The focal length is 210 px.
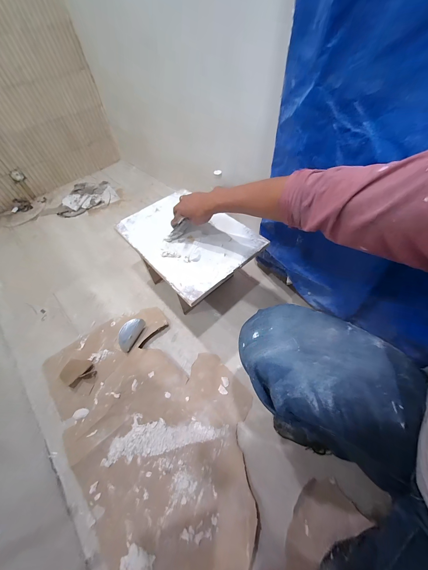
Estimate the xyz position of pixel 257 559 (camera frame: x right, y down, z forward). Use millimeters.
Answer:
(90, 567, 443)

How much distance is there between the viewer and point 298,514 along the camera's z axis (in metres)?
0.483

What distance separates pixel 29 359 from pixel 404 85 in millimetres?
1063

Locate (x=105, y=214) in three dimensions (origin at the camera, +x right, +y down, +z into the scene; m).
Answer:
(-0.585, -0.380, 1.151)

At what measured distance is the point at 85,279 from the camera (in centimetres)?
89.9

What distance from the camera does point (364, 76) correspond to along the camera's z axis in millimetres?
313

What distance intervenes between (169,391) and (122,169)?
4.817ft

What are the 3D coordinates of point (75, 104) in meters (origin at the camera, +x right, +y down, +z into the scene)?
(-0.777, -1.017, 1.206)

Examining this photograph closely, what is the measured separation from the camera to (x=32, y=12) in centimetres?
92.3

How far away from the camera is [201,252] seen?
0.593m

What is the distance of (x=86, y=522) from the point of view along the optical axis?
481 millimetres

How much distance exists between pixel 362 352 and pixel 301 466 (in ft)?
1.426

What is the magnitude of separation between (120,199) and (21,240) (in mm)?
521

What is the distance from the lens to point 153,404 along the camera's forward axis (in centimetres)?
61.2

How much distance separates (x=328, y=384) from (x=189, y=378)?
1.514ft

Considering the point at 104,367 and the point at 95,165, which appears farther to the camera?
the point at 95,165

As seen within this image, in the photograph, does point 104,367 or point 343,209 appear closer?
point 343,209

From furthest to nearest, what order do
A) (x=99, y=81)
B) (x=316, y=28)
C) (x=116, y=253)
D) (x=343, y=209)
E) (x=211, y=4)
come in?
(x=99, y=81), (x=116, y=253), (x=211, y=4), (x=316, y=28), (x=343, y=209)

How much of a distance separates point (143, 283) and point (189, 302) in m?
0.429

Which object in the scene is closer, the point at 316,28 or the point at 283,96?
the point at 316,28

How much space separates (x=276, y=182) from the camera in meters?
0.390

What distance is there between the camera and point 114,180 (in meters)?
1.374

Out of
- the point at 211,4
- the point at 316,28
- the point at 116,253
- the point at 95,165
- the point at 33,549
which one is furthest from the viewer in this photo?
the point at 95,165
